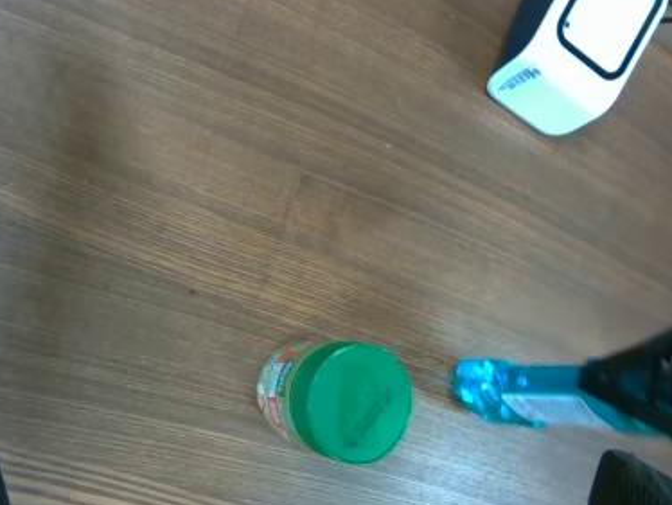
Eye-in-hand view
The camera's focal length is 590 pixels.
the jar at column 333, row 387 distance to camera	31.0 centimetres
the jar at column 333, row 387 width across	6.2 centimetres
